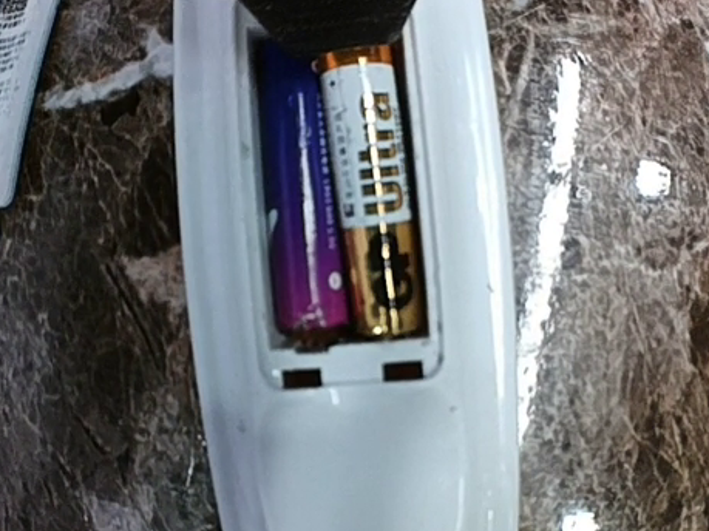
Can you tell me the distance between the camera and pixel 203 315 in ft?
0.238

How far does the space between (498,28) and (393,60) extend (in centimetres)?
3.1

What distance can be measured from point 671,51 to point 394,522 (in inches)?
3.94

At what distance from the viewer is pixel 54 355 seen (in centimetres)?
9.1

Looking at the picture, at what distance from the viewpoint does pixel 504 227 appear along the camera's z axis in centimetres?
7.3

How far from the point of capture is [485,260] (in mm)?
71

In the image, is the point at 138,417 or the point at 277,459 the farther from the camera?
the point at 138,417

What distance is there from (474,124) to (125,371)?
7.4cm

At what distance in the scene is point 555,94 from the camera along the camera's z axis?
88mm

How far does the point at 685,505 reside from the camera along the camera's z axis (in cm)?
8.8

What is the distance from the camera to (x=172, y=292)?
91 mm

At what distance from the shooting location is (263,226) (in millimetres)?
71

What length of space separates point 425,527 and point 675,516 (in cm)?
6.2

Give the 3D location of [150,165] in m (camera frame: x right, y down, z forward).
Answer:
(-0.037, -0.018, 0.090)

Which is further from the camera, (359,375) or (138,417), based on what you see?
(138,417)

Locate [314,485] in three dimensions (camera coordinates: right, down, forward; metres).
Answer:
(-0.006, 0.030, 0.069)

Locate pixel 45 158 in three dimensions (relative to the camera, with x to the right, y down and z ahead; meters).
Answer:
(-0.061, -0.022, 0.091)

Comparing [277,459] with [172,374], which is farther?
[172,374]

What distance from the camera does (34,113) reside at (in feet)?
0.299

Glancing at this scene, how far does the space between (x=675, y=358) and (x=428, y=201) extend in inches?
2.37
